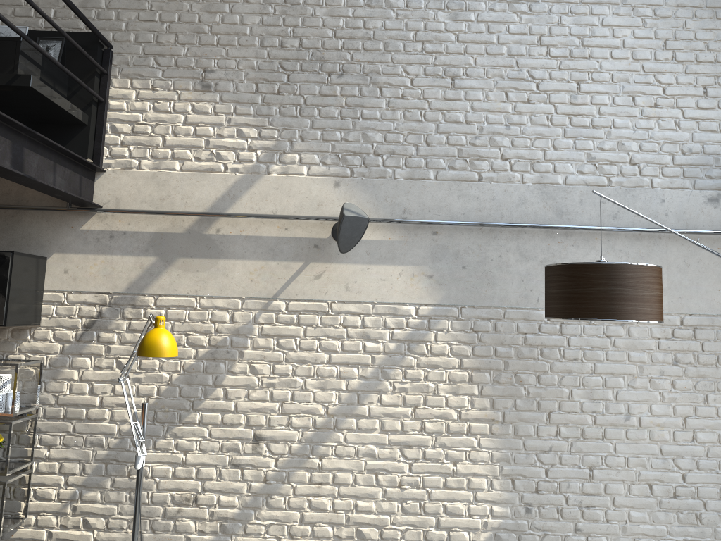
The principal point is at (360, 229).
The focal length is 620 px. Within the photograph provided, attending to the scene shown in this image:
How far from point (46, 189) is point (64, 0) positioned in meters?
1.05

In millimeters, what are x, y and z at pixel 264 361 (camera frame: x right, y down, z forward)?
(-589, 807, 3818)

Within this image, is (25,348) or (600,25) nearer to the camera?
(25,348)

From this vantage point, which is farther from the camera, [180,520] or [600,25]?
[600,25]

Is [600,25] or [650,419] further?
[600,25]

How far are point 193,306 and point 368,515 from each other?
1.64 metres

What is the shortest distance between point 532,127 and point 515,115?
133 millimetres

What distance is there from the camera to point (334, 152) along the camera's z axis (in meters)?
3.99

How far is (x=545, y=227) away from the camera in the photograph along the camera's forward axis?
3.87m

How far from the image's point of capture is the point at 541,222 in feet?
12.9

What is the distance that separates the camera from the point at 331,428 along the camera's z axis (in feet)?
12.4

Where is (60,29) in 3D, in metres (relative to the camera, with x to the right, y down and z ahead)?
(-1.63, -1.09, 3.39)

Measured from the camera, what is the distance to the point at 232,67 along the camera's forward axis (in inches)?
160

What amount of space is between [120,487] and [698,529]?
3442mm

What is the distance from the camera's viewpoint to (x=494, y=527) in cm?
369

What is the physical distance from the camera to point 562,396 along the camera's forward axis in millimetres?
3788

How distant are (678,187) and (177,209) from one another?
10.4ft

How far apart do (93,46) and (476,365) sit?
3.13m

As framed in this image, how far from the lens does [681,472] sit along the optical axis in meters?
3.73

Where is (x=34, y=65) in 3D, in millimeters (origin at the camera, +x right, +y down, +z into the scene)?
(-1845, -929, 3530)

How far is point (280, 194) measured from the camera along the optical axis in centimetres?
395
